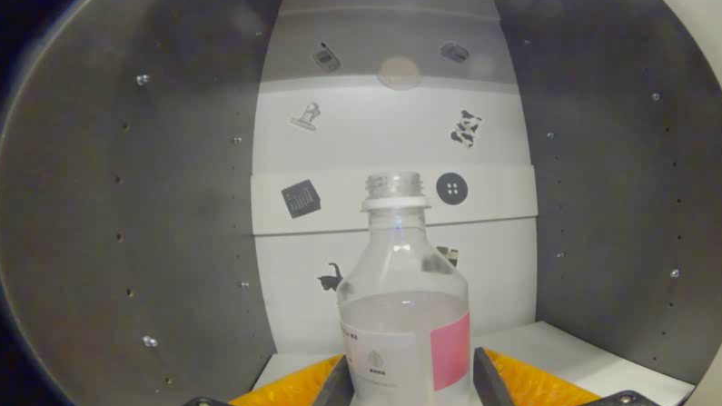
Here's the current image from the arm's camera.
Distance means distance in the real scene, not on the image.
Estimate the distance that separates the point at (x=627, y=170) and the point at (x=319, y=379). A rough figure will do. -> 31 cm.
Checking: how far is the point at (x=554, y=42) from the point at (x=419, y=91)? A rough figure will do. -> 21 cm.
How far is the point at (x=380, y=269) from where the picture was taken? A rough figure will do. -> 11 cm.
